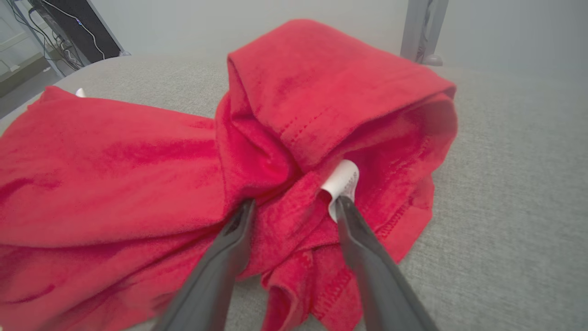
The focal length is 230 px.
lens-to-white label seen at [342, 181] distance ... 9.6 cm.
the red garment seen at [322, 91] to the spot at pixel [377, 132] straight line ... 3.1 cm.
distance camera to the spot at pixel [270, 52] ... 9.0 cm.
lens-to-red garment seen at [322, 91] distance ... 8.8 cm.
spatial distance the white label seen at [342, 181] to the spot at pixel [517, 36] ... 54.6 cm.
nearest to cam (the spot at pixel [329, 186]|the spot at pixel [531, 149]) ... The spot at pixel [329, 186].
